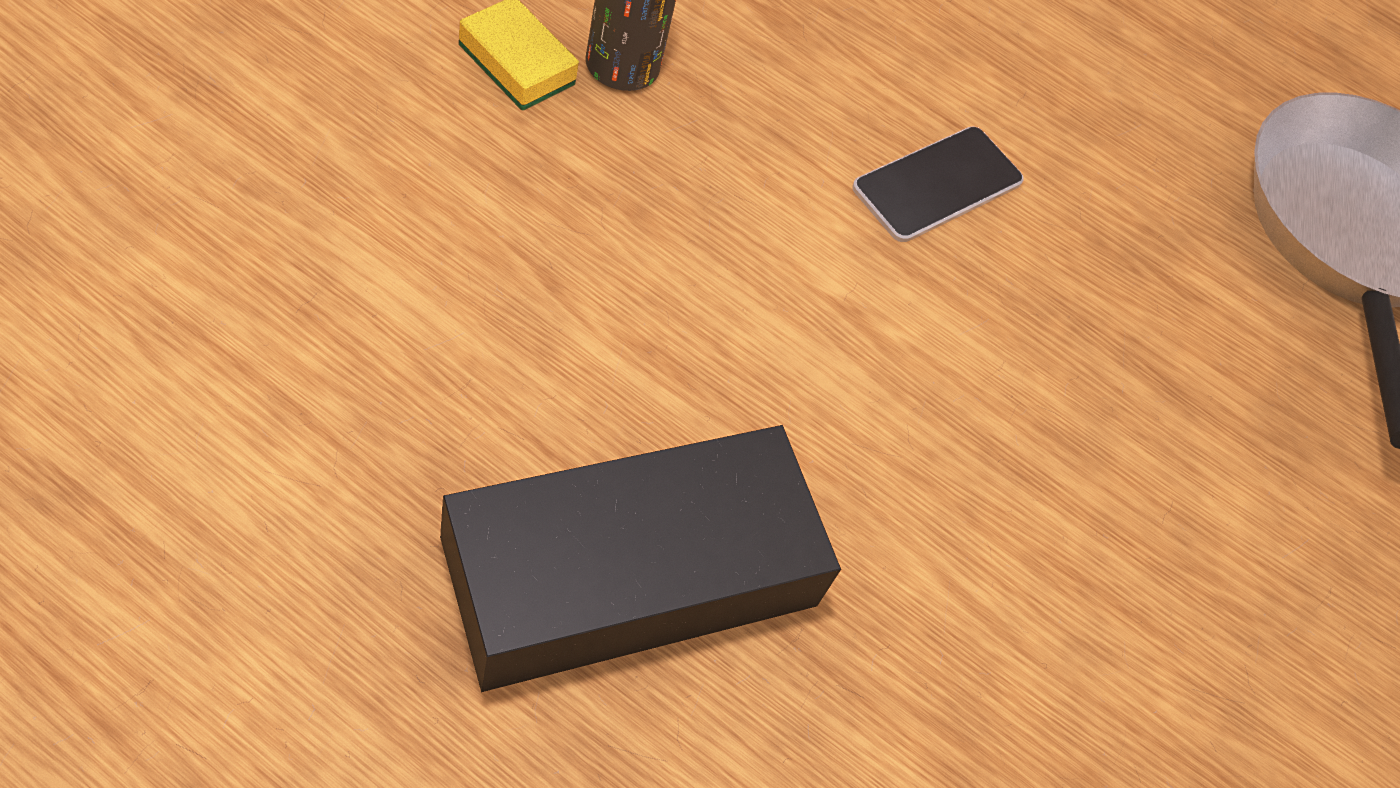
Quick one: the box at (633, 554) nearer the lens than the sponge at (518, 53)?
yes
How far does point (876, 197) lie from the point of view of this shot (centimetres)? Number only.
119.7
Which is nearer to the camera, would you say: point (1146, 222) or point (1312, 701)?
point (1312, 701)
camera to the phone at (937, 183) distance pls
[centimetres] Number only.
121.9
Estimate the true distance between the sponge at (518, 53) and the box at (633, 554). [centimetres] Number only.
48.3
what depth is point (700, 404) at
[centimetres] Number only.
106.5
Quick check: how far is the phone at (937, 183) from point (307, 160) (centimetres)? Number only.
53.0
